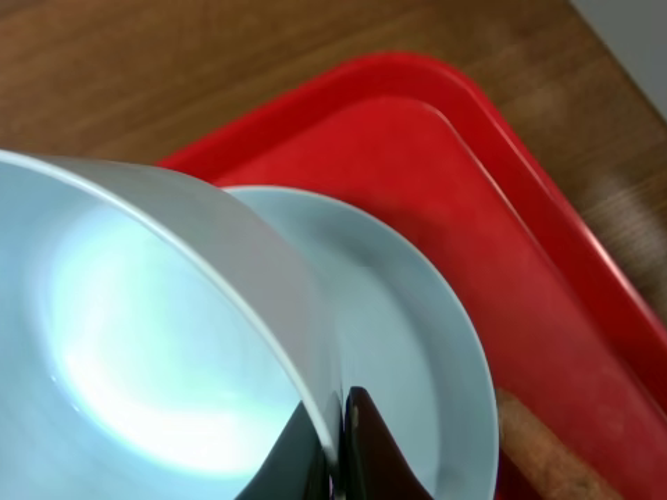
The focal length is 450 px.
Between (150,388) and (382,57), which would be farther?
(382,57)

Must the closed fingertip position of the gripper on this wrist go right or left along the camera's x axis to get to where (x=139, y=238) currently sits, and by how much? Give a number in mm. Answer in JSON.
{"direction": "left", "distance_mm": 55}

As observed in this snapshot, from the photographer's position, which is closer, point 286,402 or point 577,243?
point 286,402

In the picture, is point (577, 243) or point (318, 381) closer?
point (318, 381)

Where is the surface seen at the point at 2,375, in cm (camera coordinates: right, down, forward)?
(-9.4, 3.6, 12.8)

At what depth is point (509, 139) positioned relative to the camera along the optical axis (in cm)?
19.7

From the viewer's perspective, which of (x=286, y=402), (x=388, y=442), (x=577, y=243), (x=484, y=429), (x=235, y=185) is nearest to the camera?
(x=388, y=442)

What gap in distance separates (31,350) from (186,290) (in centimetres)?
5.1

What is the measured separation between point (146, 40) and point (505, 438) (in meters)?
0.249

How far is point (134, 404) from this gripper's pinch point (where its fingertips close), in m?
0.079

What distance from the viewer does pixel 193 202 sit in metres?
0.093

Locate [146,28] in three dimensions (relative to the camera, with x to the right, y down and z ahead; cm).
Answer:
(-9.7, -11.5, 23.4)

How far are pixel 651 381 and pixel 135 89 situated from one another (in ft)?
0.890

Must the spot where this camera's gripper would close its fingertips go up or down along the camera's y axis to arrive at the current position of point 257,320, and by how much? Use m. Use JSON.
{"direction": "up", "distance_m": 0.023}

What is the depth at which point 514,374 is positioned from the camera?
189mm

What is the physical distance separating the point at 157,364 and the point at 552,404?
15.6 cm

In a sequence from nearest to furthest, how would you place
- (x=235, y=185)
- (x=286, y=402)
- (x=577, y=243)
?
(x=286, y=402) → (x=577, y=243) → (x=235, y=185)

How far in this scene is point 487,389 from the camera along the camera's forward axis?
17.0cm

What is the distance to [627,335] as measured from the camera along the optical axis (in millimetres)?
186

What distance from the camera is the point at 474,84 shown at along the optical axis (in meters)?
0.204

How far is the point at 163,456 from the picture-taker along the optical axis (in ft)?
0.467

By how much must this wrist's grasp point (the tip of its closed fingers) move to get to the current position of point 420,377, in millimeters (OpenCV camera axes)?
(34, 17, 86)

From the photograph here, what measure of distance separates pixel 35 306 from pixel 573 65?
0.833ft

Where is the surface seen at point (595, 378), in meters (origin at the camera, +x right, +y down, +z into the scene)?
(0.112, 0.055, 0.189)

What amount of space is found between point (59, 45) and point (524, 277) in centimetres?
25.7

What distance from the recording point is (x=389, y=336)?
0.613 feet

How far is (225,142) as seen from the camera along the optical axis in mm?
203
